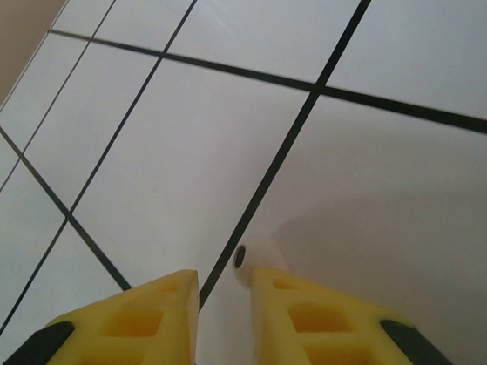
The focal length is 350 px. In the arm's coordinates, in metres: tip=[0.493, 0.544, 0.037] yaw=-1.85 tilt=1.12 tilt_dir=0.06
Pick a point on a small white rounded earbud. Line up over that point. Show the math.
Small white rounded earbud: at (257, 255)
Where the gripper would land: (255, 295)
Offset right in the picture: about 0.002 m
Offset up in the picture: about 0.011 m
Picture right, in the arm's axes = (cos(yaw), sin(yaw)) = (cos(-1.85), sin(-1.85)) = (-0.276, -0.961)
Picture up, in the arm's axes = (-sin(yaw), cos(yaw)) = (0.961, -0.276)
Move = offset right * picture right + offset up * picture up = 0.002 * (-0.276, -0.961) + 0.011 * (0.961, -0.276) = (0.010, -0.005) m
Goal = tip + move = (0.493, 0.544) + (0.010, -0.005) = (0.503, 0.539) m
Distance to move = sqrt(0.010^2 + (-0.005)^2) = 0.011 m
Lined up before the move (within 0.02 m)? 0.011 < 0.02, so yes
